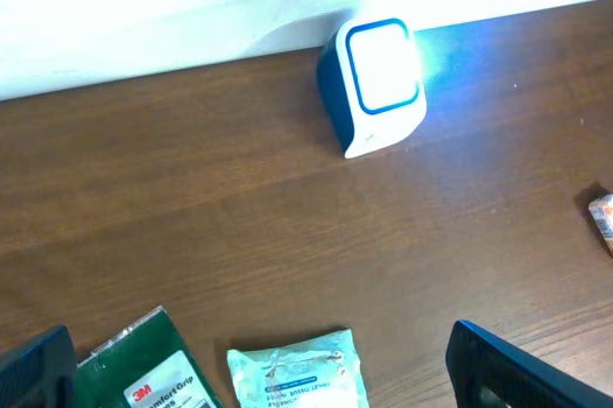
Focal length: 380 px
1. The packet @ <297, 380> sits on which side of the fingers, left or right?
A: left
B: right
B
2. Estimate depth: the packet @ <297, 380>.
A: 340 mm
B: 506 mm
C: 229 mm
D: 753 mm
A
